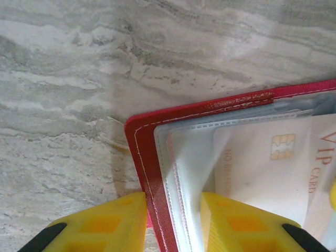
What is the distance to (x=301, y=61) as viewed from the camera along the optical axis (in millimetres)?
76

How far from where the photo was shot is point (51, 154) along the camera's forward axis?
0.08m

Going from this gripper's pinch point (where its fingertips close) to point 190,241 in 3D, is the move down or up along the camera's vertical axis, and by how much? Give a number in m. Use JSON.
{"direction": "down", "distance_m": 0.023}

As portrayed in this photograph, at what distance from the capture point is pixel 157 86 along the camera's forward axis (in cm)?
7.4

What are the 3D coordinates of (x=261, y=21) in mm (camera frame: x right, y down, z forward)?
(30, -35, 68)

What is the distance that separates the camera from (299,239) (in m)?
0.06

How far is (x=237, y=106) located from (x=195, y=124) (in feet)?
0.06

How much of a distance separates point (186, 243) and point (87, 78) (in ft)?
0.30

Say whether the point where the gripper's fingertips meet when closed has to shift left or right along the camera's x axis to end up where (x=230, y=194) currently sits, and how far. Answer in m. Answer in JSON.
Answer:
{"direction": "right", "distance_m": 0.025}

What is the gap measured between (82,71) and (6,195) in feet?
0.22

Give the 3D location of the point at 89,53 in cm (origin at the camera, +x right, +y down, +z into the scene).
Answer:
(-2.6, -2.4, 6.6)

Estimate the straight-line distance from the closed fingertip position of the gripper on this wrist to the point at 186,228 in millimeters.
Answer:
17

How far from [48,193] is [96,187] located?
0.83 inches

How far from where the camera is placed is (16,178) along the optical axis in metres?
0.09

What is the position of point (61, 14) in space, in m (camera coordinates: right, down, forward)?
(-0.032, -0.033, 0.061)

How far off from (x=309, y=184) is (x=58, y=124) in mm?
107

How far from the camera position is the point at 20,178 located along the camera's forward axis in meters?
0.09

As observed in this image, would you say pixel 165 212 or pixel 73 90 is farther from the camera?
pixel 165 212

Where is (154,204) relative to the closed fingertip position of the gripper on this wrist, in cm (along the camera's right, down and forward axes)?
(-0.9, 0.1, 0.2)

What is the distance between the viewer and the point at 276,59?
0.07 metres

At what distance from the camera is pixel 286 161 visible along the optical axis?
3.30 inches

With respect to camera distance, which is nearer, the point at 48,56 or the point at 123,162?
the point at 48,56

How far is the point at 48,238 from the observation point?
0.06m

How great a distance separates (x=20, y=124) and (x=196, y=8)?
74 millimetres

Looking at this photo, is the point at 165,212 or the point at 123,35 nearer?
the point at 123,35
